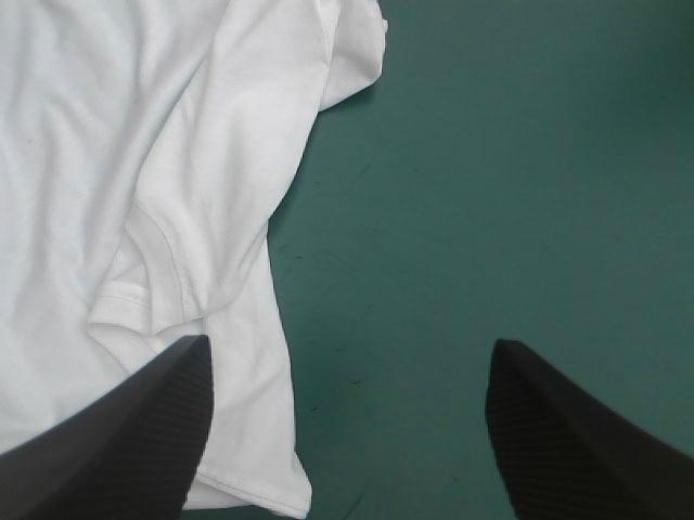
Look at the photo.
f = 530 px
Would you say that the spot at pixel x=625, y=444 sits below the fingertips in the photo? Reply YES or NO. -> YES.
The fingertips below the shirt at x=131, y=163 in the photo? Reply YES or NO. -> YES.
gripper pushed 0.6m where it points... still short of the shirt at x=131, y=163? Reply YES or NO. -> NO.
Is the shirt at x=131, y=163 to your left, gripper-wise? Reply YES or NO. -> YES.
